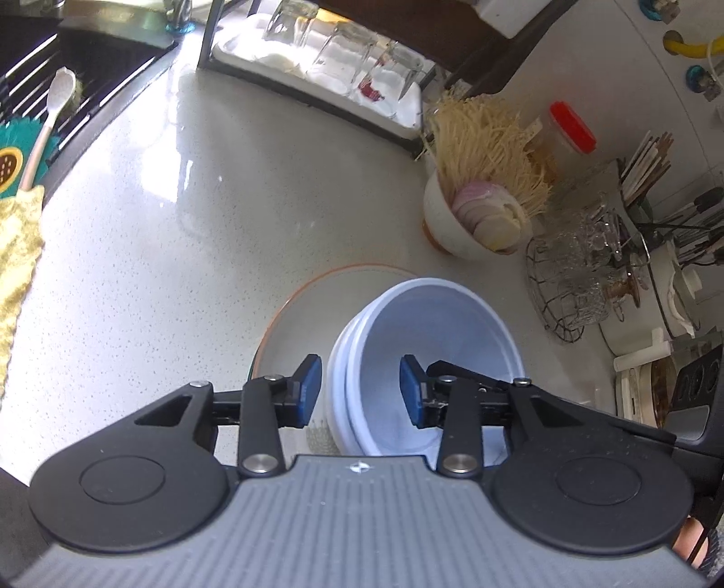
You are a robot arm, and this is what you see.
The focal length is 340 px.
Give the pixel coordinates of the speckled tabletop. [181, 235]
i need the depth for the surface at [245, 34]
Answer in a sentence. From the lens, the surface at [245, 34] is about 33.0 cm away.
